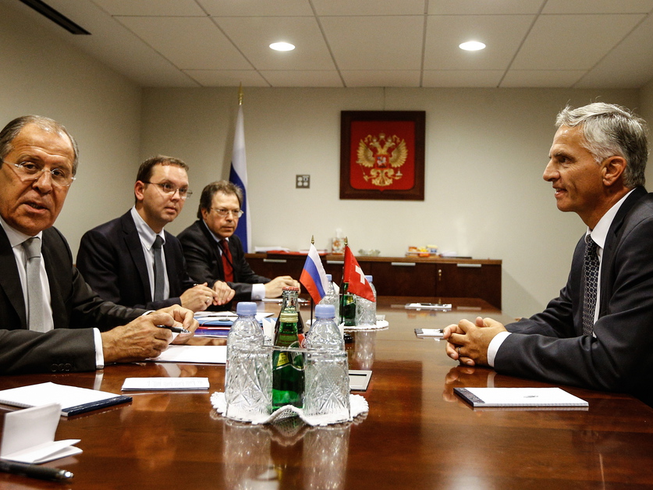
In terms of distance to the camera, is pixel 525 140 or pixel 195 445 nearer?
pixel 195 445

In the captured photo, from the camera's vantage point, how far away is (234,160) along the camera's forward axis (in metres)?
6.67

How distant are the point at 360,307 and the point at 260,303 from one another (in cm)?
94

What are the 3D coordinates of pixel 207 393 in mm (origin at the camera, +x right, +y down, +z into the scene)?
(-276, 343, 1406)

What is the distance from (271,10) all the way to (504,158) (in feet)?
10.9

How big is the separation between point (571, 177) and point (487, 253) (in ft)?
15.8

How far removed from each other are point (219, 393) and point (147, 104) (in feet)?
20.3

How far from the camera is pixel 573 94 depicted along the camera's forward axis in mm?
6603

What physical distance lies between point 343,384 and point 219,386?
0.40 m

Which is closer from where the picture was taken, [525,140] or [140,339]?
[140,339]

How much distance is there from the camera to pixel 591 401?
1446 mm

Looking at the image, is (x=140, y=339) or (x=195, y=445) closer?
(x=195, y=445)

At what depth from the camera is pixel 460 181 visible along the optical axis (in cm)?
675

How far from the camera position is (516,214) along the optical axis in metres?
6.70

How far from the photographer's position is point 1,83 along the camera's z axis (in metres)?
4.47

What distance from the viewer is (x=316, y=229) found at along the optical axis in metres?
6.87

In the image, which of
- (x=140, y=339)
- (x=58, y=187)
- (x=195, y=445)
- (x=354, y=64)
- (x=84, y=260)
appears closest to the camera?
(x=195, y=445)

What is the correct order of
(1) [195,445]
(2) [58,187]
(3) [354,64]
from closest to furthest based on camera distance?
(1) [195,445], (2) [58,187], (3) [354,64]

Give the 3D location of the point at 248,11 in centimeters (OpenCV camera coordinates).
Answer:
(-57, -171, 446)

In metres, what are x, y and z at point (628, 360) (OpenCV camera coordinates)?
(0.75, 0.29, 1.54)

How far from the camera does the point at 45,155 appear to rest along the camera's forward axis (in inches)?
77.8

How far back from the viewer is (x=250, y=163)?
6.92 m

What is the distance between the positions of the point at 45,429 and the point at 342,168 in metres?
5.96
